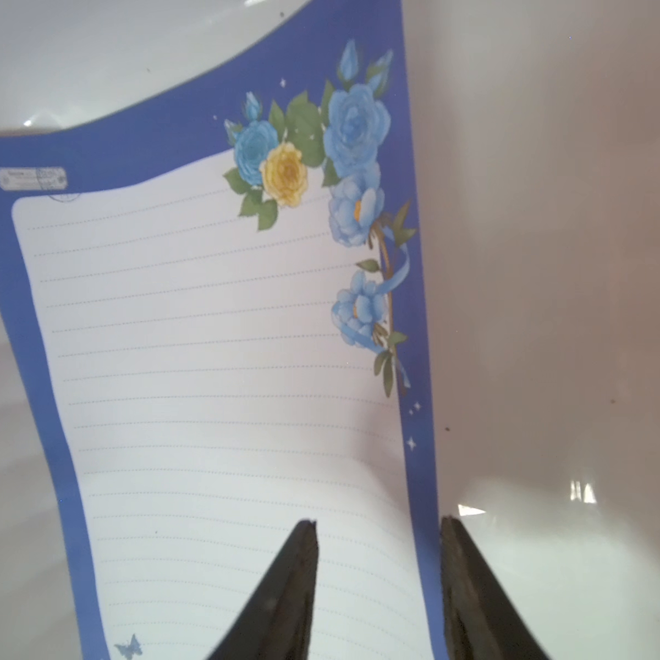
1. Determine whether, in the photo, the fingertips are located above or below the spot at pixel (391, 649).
Above
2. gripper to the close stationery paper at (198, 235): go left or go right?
left
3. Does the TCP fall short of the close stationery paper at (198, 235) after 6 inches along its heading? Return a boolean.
False
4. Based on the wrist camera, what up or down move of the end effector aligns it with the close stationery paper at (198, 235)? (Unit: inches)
2.3 up
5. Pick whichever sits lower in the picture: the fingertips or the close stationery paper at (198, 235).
The fingertips
